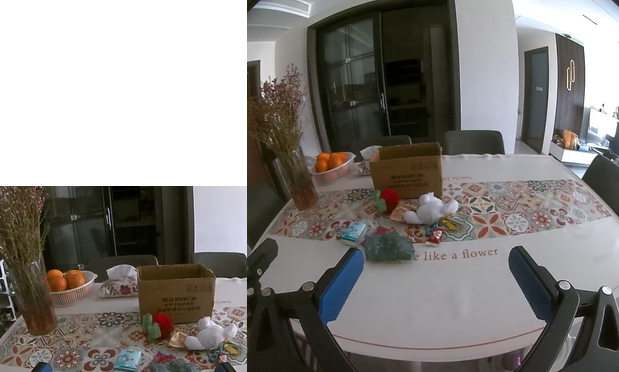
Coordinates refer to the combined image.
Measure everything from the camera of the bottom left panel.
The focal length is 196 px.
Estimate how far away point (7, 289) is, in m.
1.713
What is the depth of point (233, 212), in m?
1.456
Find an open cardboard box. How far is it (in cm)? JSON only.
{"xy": [175, 295], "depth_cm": 55.8}
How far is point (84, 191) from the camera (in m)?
1.548
